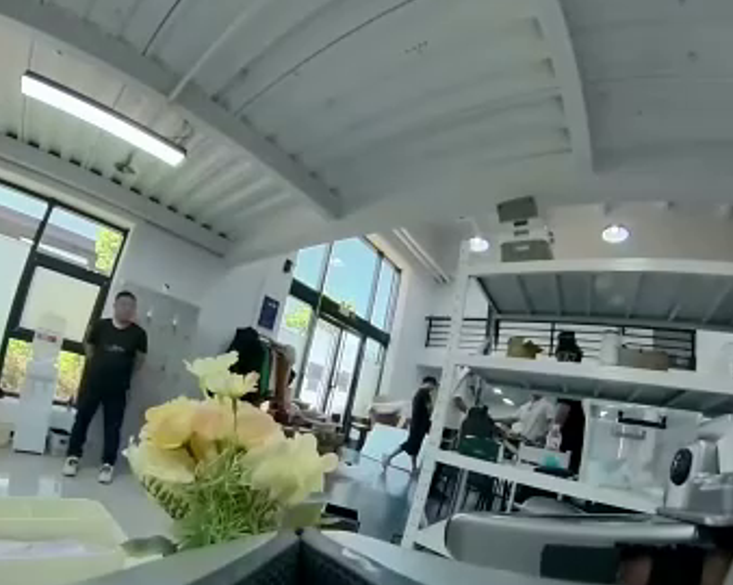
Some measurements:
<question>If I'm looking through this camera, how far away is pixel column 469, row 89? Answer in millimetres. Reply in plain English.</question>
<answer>The depth of pixel column 469, row 89 is 1825 millimetres.</answer>
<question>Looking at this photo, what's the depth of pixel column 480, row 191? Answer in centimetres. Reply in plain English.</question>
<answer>Pixel column 480, row 191 sits 233.6 centimetres from the camera.</answer>
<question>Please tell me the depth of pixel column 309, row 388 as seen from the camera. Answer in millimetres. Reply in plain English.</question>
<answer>From where the picture was taken, pixel column 309, row 388 is about 5323 millimetres away.</answer>
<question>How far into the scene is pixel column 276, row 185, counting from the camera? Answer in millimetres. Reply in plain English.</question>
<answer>The z-distance from the camera to pixel column 276, row 185 is 2961 millimetres.</answer>
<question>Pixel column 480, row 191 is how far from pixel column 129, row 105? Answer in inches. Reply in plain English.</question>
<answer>As the crow flies, pixel column 129, row 105 to pixel column 480, row 191 is 102.8 inches.</answer>
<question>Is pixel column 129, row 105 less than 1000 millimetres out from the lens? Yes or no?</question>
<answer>No.</answer>
